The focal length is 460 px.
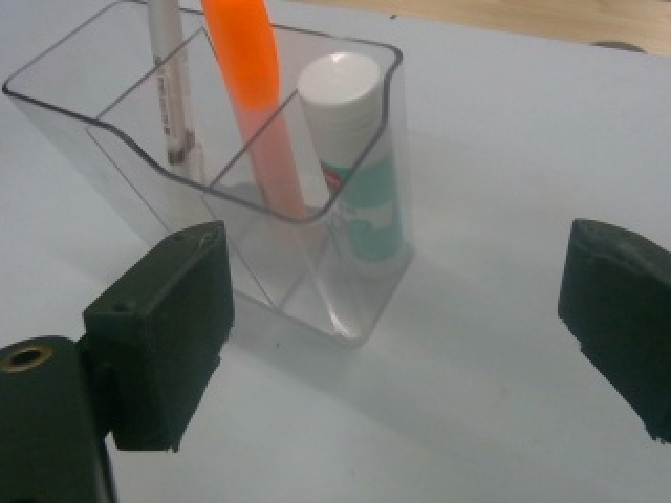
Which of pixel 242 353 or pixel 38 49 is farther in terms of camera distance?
pixel 38 49

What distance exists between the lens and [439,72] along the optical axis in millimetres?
288

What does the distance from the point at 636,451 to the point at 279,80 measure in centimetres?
18.0

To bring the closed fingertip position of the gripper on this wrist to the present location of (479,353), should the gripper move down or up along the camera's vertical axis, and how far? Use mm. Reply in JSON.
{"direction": "down", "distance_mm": 35}

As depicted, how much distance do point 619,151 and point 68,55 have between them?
0.824 feet

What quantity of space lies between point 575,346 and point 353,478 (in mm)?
100

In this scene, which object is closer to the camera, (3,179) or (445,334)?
(445,334)

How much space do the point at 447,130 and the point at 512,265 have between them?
95mm

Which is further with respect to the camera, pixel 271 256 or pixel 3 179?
pixel 3 179

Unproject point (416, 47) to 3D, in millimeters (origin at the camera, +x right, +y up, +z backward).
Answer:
(56, 140, -307)

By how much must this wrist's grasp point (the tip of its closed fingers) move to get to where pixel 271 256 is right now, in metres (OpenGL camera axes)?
(-0.037, 0.005, -0.039)

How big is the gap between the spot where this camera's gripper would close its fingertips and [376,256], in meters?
0.072

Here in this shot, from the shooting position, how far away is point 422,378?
0.180m

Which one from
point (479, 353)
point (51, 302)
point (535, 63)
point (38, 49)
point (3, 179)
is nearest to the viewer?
point (479, 353)

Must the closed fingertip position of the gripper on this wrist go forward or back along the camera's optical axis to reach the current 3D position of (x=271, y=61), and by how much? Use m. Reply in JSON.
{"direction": "forward", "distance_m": 0.038}

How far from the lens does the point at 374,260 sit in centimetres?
18.5

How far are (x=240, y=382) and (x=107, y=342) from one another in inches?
5.17

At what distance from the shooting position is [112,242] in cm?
25.3

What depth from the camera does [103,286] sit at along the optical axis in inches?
9.30

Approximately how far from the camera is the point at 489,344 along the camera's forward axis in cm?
18.2

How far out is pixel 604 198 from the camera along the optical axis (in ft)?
0.694

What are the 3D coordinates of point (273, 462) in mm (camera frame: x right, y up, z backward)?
(-23, -79, -172)

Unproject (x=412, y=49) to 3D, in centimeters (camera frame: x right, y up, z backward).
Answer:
(5.3, 13.8, -30.7)

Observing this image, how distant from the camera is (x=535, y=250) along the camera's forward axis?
203mm

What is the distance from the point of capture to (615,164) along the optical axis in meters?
0.221

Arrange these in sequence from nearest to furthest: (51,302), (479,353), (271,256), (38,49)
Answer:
(271,256) → (479,353) → (51,302) → (38,49)

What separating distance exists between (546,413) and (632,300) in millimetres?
104
